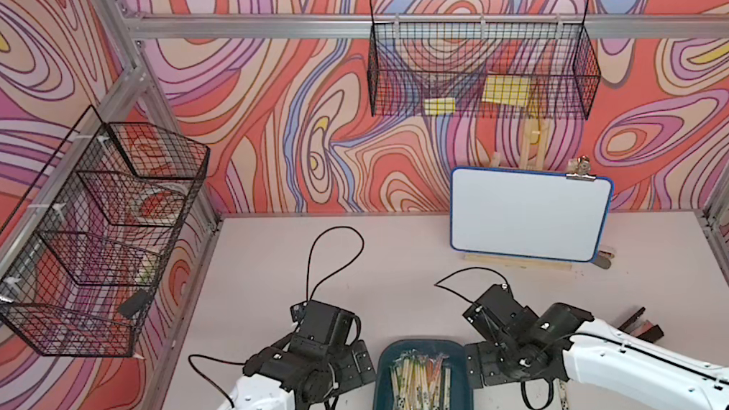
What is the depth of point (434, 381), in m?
0.939
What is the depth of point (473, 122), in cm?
109.1
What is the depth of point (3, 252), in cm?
66.6
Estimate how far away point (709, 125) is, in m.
1.089
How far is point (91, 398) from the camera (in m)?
0.848
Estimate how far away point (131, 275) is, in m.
0.781
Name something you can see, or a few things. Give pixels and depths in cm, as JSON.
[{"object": "small white whiteboard", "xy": [539, 213], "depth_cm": 99.9}, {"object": "wooden whiteboard stand", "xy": [533, 145], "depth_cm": 93.6}]
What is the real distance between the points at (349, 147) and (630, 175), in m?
0.622
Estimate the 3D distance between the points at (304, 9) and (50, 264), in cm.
56.5
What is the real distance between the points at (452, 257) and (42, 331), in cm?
70.2
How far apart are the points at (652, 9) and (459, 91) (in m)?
0.366
